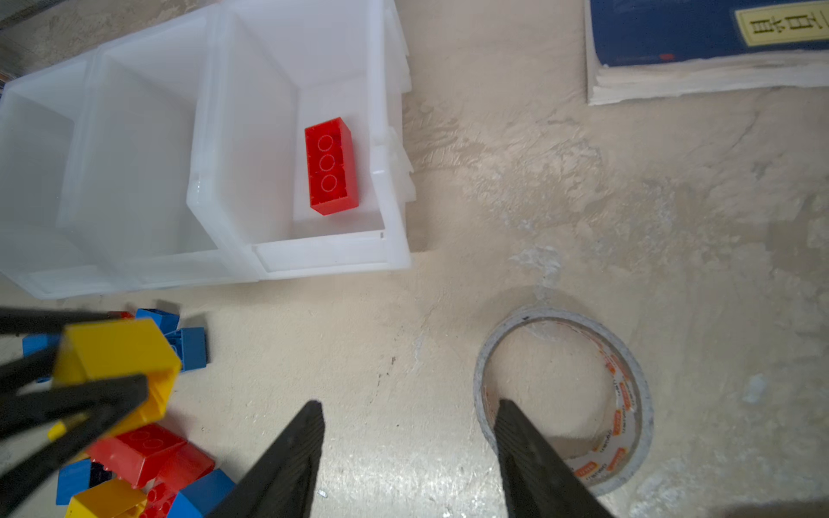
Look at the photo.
(1) Which side edge, left or right, would the tape roll leave the frame through if it took the shortest horizontal path out?
Solution: Right
(2) Gripper's trailing side when heading for the tape roll, camera view: left or right?
Solution: Left
